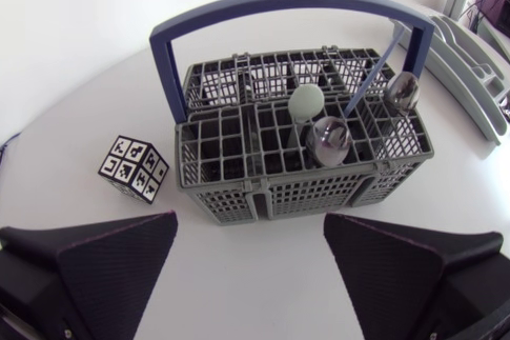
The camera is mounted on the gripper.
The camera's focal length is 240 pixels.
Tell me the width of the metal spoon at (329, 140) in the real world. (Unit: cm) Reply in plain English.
The physical width of the metal spoon at (329, 140) comes out to 3.0 cm.
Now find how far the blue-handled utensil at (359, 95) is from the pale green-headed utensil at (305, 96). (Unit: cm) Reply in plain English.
Measured point to point, the pale green-headed utensil at (305, 96) and the blue-handled utensil at (359, 95) are 6.6 cm apart.
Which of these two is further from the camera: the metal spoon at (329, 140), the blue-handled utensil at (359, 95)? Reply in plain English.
Comparing the blue-handled utensil at (359, 95) and the metal spoon at (329, 140), the more distant object is the blue-handled utensil.
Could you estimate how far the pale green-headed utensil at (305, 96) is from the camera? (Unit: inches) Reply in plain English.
Looking through the camera, the pale green-headed utensil at (305, 96) is about 5.7 in away.
